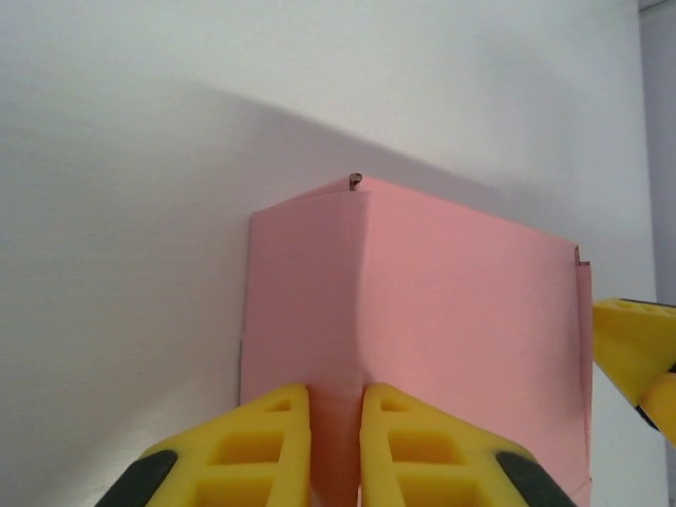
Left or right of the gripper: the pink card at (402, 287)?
right
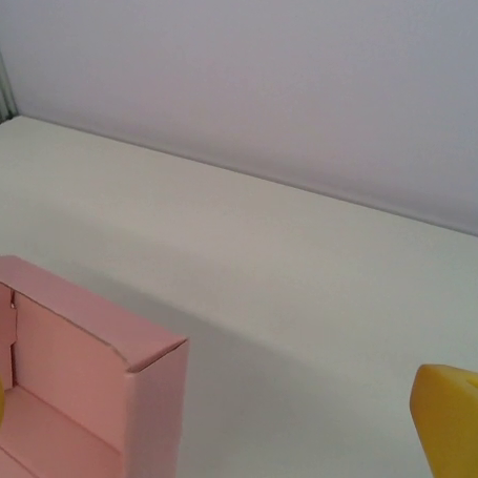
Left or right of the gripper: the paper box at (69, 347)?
left
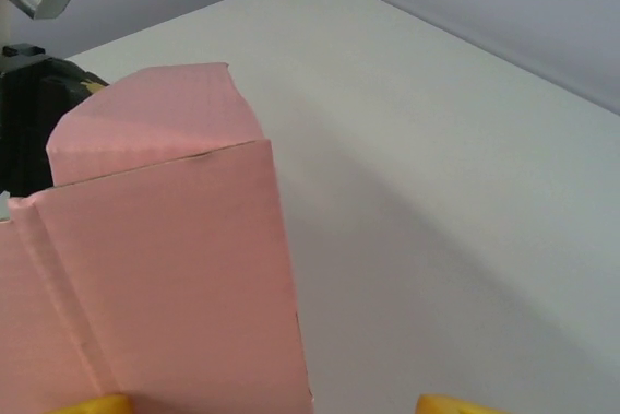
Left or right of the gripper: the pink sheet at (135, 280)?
left
